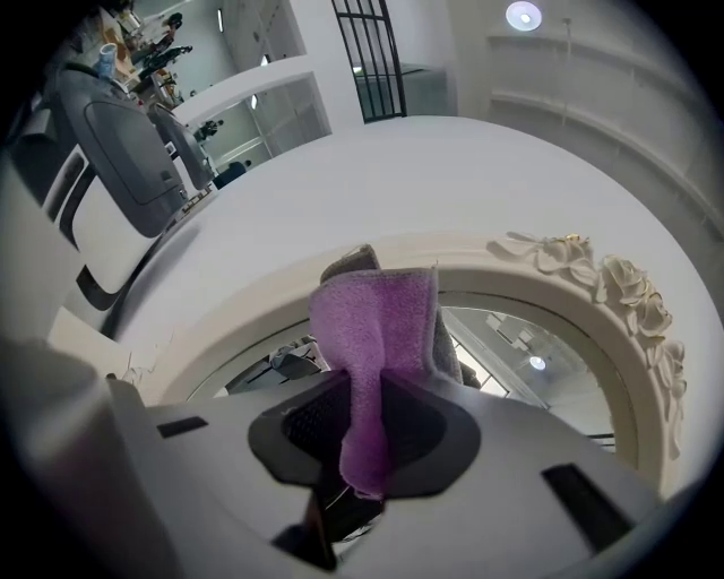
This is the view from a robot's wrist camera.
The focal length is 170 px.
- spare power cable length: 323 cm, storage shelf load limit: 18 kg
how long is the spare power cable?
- 323 cm
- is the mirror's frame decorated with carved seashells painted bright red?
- No, the frame has cream-coloured carved flowers on it.
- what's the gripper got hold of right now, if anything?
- It's holding a purple and grey cloth.
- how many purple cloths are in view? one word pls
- One
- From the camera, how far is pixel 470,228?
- 0.140 metres.
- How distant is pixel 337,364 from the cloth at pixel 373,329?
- 0.031 metres.
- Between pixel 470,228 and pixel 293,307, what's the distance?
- 0.174 metres.
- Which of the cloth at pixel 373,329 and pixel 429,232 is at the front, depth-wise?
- The cloth at pixel 373,329.
